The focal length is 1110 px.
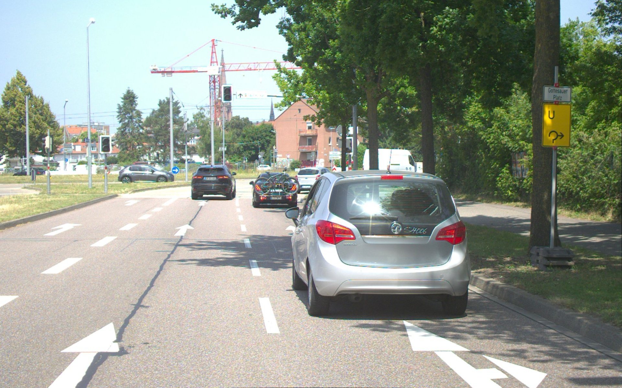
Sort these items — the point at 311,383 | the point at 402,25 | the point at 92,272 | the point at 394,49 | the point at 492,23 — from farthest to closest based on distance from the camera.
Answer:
the point at 394,49 > the point at 402,25 > the point at 492,23 > the point at 92,272 > the point at 311,383

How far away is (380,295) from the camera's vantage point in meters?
10.8

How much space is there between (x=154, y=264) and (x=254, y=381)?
10.3m

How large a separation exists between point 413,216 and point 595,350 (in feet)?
7.17

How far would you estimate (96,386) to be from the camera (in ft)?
25.8

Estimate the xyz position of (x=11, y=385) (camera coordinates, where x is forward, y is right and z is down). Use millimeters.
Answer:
(8022, -2148, 1403)

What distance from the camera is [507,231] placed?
25510 mm

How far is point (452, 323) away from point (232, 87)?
50922mm

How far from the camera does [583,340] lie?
1058 cm

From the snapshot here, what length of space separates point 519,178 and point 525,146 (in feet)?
4.06

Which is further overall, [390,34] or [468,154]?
[468,154]

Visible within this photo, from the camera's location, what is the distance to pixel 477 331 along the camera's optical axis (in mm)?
11010

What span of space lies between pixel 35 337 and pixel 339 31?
26425 mm

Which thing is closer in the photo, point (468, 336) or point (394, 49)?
point (468, 336)

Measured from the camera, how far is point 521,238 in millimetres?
23406

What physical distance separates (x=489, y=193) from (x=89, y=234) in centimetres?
2192

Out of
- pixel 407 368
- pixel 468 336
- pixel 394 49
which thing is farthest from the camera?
pixel 394 49

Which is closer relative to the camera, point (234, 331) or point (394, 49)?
point (234, 331)

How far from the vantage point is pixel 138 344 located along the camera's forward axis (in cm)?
998

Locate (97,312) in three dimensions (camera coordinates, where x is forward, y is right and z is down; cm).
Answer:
(1208, -230, 133)

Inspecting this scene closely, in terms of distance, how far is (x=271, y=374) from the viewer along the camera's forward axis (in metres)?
8.57

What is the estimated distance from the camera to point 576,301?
11929mm

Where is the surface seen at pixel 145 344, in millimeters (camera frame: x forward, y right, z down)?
(9862, -1449, 1368)
